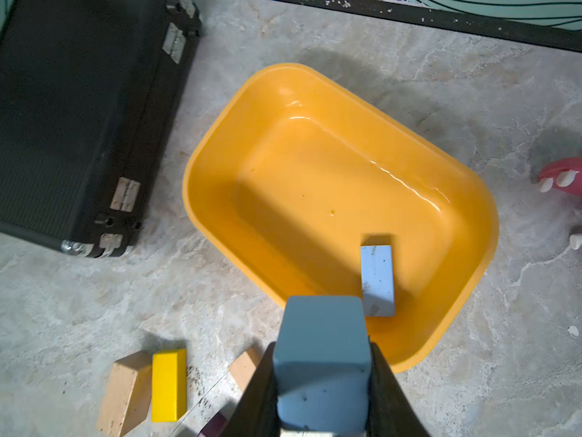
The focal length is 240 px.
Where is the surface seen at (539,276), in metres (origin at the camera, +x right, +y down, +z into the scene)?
(0.228, 0.050, 0.200)

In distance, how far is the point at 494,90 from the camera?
231 millimetres

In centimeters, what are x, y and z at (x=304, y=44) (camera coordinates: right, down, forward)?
(1.7, -19.6, 29.5)

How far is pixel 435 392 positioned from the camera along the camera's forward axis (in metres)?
0.211

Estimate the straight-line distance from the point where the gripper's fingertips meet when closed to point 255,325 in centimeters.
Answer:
18.4

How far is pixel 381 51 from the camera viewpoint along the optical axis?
0.880 feet

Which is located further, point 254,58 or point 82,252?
point 254,58

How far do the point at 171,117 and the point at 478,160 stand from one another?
0.351m

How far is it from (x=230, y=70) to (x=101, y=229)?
22.0 centimetres

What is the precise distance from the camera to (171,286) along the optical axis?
295 mm

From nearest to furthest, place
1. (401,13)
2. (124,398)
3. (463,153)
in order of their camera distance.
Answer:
(463,153), (124,398), (401,13)

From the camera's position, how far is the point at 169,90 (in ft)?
1.003

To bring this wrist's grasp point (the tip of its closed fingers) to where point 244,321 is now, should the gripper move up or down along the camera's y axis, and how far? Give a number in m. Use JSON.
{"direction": "down", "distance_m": 0.051}

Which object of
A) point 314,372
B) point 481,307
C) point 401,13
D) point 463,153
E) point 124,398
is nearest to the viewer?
point 314,372

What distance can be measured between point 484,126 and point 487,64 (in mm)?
66

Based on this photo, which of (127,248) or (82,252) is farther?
(127,248)

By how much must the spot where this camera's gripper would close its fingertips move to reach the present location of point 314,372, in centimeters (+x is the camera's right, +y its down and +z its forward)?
(-0.5, -0.9, -2.5)

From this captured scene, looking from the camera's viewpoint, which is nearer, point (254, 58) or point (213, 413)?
point (213, 413)

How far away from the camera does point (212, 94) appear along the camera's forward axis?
0.317 meters

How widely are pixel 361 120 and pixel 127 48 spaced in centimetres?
25.0

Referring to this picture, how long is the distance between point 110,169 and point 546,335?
1.418 feet

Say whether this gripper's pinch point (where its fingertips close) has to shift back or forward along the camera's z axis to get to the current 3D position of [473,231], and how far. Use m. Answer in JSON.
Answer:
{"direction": "forward", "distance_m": 0.087}

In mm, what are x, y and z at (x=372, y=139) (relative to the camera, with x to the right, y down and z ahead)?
(76, -68, 219)

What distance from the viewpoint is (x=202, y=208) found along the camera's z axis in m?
0.237

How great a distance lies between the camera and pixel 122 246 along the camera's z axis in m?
0.291

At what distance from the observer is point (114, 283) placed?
31.5cm

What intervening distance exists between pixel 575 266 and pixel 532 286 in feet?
0.135
